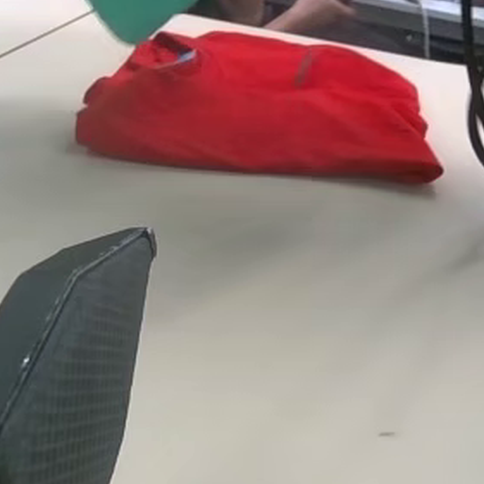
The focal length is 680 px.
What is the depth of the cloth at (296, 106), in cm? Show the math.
Real size ≈ 22.5 cm
Opposite edges: (89, 91), (420, 115)
Size in pixels = sqrt((420 - 89)^2 + (115 - 91)^2) = 332 px
Depth = focal length * real size / size in pixels = 680 * 22.5 / 332 = 46.1 cm
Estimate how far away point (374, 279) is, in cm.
30.0
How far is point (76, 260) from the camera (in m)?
0.079
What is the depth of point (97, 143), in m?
0.372
